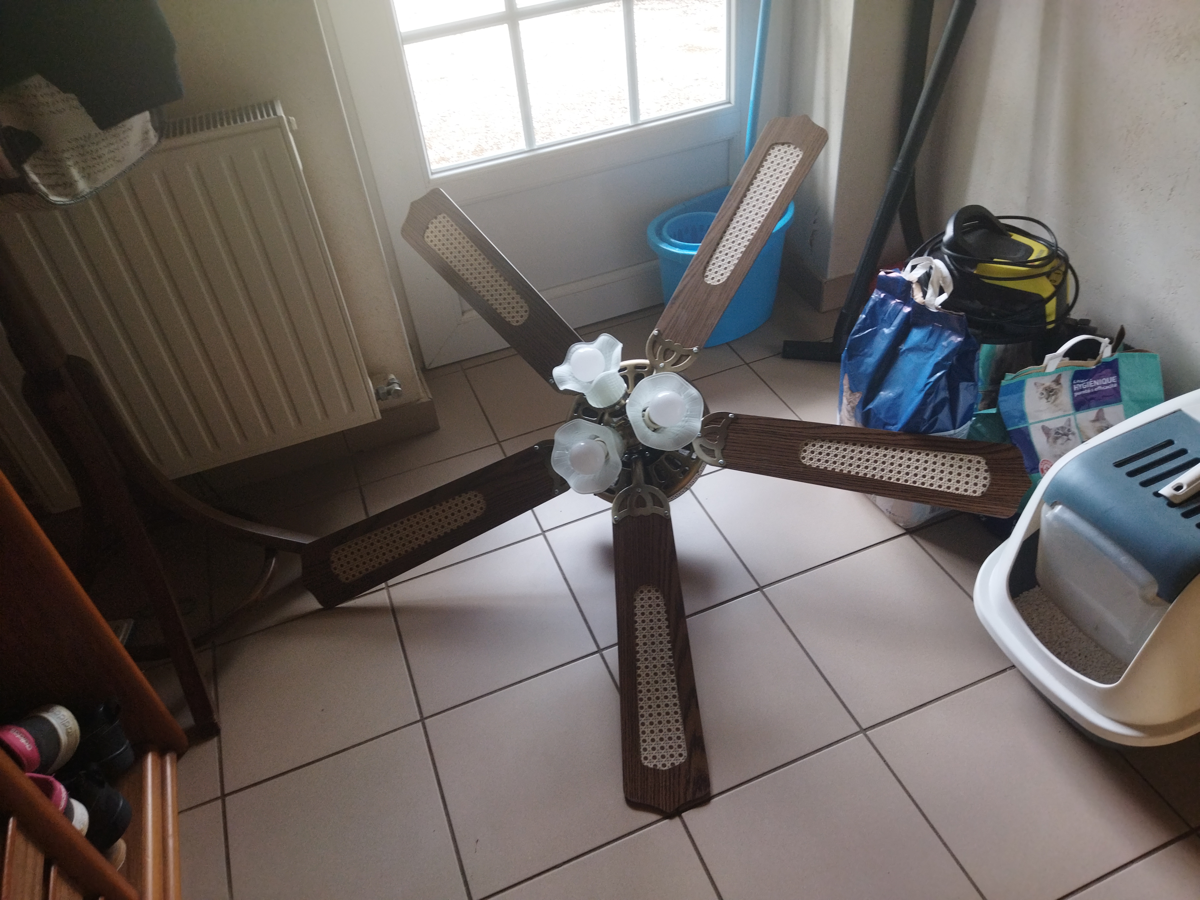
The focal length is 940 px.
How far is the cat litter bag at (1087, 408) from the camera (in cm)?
170.7
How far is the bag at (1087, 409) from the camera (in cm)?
170.7
